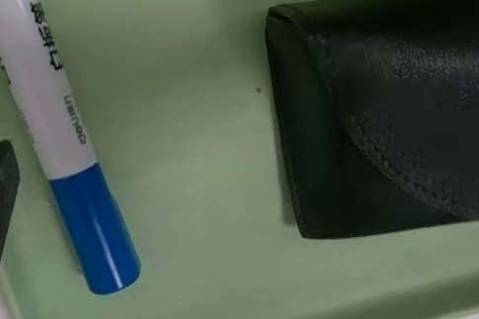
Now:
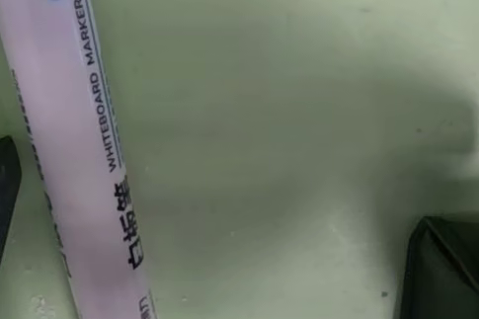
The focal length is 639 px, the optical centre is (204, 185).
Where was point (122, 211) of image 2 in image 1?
[40, 24]
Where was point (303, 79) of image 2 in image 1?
out of view
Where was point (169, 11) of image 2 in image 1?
out of view
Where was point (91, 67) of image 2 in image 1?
out of view
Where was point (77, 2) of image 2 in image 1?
out of view
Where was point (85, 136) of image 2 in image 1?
out of view
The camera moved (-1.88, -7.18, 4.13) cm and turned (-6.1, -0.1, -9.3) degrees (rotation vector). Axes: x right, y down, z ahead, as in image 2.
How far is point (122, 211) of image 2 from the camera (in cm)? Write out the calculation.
Match in image 1: (40, 24)
Lens distortion: small
Without the rotation = (40, 24) rotated by (6.1, 0.1, 9.3) degrees = (70, -76)
Shift in y = -76 − 211 = -287 px
Pixels from centre = -76 − 185 = -261 px
Depth = (focal length × move down − pixels from centre × move ahead) ÷ shift = (639 × (-7.18) − (-261) × 4.13) ÷ (-287) = (-4588.02 − (-1077.93)) ÷ (-287) = -3510.09 ÷ (-287) = 12.2 cm
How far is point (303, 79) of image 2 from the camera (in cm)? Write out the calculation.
Match in image 1: out of view, so can't triangulate
Depth by eye ≈ 12.7 cm
